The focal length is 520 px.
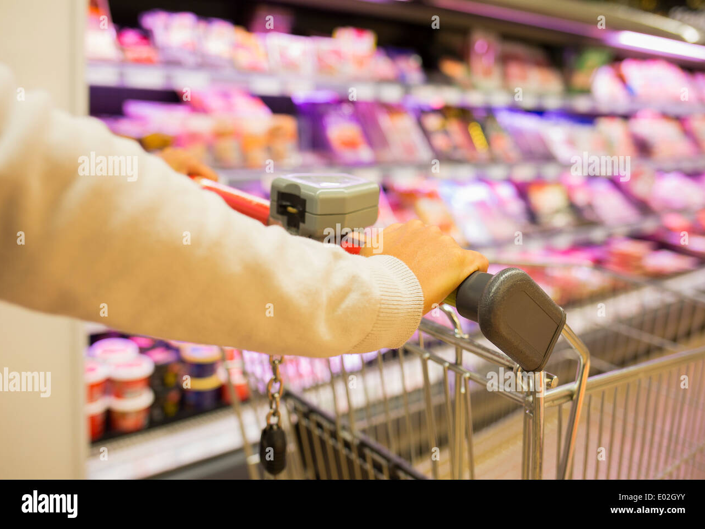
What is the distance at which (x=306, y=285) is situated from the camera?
1.90 ft

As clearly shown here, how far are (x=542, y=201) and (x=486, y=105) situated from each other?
0.72m

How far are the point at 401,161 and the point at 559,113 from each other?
1.91m

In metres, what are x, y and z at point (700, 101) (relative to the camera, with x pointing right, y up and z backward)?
(3.02, 1.41, -4.51)

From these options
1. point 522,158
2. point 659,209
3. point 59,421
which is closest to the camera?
point 59,421

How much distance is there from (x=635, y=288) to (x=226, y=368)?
129 inches

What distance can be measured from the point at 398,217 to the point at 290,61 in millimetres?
998

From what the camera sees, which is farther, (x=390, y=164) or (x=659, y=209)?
(x=659, y=209)

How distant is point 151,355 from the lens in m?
2.06

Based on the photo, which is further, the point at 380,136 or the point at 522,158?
the point at 522,158

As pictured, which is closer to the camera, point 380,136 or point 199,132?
point 199,132

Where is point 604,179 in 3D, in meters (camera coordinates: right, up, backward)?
(1.94, 0.65, -4.00)

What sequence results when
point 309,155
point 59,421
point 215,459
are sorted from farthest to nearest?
1. point 309,155
2. point 215,459
3. point 59,421

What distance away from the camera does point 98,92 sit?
2.15 metres

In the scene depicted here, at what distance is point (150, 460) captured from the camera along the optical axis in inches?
73.5

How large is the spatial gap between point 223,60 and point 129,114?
0.45 m

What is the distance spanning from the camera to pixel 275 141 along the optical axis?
2217 mm

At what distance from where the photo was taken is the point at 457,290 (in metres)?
0.69

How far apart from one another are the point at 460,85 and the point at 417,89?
13.2 inches

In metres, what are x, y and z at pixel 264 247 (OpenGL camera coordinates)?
(-0.10, 0.02, -0.56)

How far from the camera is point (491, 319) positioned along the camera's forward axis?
2.02 ft

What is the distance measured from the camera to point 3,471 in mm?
1511

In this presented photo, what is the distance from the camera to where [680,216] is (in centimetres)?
440
